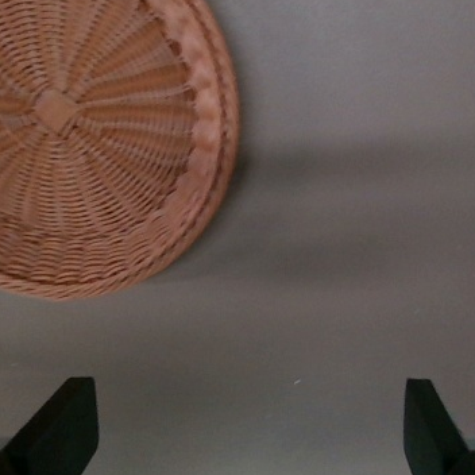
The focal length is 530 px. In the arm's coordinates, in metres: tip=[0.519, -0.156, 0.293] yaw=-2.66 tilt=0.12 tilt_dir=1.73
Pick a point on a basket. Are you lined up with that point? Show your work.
Basket: pixel (47, 104)
Spot straight below the gripper: (289, 186)
Offset right in the image: about -0.188 m
Offset up in the image: about 0.071 m
Image right, in the arm's axes = (cos(yaw), sin(yaw)) = (cos(-2.66), sin(-2.66)) = (-0.886, -0.463)
Image up, in the arm's axes = (-sin(yaw), cos(yaw)) = (0.463, -0.886)
Move = offset right * image right + offset up * image up = -0.188 * (-0.886, -0.463) + 0.071 * (0.463, -0.886) = (0.199, 0.024) m
New position = tip + move = (0.519, -0.156) + (0.199, 0.024) = (0.718, -0.132) m
Distance to move = sqrt(0.199^2 + 0.024^2) = 0.200 m
Lined up (within 0.02 m)? 0.200 >= 0.02, so no
